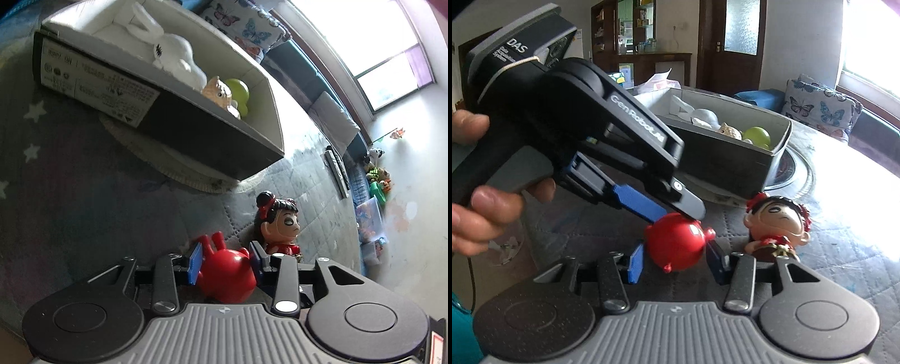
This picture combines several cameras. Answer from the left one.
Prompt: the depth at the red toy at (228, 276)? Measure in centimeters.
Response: roughly 14.2 centimeters

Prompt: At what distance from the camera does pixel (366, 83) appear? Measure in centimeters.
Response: roughly 204.6 centimeters

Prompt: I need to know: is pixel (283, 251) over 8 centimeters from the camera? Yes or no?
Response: yes

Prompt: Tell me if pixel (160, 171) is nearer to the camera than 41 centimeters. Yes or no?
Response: yes

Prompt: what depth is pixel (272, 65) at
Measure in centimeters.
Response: roughly 150.8 centimeters

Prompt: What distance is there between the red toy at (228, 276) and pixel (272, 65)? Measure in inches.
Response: roughly 72.9 inches

